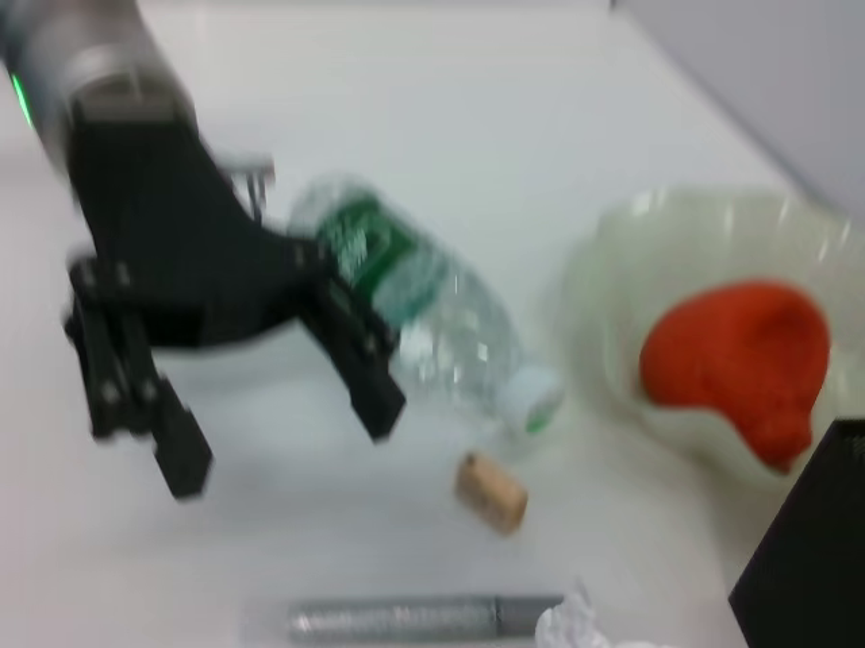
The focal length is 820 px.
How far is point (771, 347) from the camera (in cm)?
39.6
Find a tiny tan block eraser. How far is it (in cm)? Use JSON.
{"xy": [488, 489], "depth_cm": 35.1}
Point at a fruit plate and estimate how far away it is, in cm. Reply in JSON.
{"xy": [671, 243], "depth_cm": 48.2}
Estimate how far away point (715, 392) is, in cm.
38.2
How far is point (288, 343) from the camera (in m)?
0.43
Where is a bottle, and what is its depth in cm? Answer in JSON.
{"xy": [461, 350], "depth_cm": 38.6}
